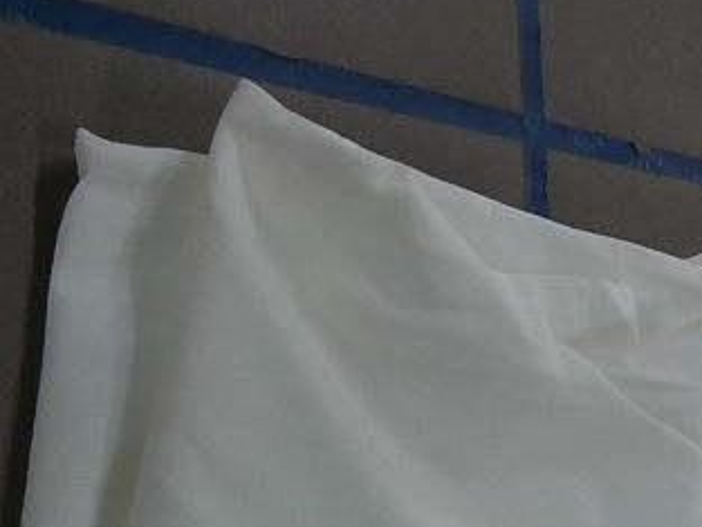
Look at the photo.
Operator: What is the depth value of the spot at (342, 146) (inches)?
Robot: 11.6
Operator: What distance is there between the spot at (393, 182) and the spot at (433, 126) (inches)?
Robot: 1.4
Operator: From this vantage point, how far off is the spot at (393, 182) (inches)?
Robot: 11.8
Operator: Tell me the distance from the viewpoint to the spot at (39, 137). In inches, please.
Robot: 10.4
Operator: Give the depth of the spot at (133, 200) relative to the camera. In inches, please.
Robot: 10.5
